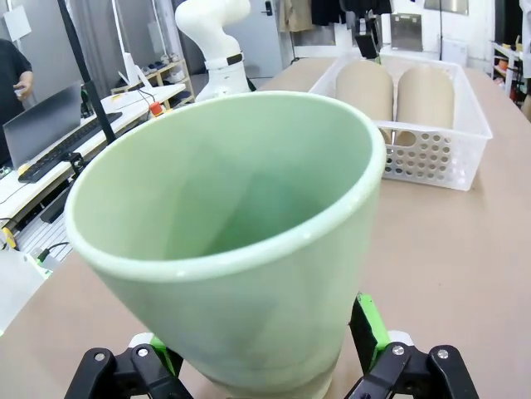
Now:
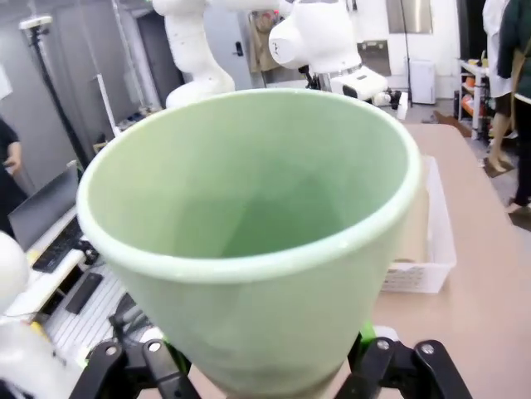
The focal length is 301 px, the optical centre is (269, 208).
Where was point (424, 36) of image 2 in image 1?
[459, 17]
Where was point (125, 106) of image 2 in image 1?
[146, 56]
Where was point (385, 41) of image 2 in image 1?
[419, 16]
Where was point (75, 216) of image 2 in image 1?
[72, 133]
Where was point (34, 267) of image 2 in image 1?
[20, 178]
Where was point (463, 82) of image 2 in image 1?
[495, 65]
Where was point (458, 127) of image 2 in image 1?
hidden
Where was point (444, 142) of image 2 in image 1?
[472, 78]
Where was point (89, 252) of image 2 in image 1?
[76, 163]
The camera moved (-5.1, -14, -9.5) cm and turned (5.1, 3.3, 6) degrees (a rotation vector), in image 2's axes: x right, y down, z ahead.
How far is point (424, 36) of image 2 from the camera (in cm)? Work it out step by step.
Match in image 1: (459, 17)
Lens distortion: too large to triangulate
Depth by eye ≈ 304.7 cm
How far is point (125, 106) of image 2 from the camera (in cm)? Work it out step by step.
Match in image 1: (146, 56)
Lens distortion: too large to triangulate
Depth by eye ≈ 306.2 cm
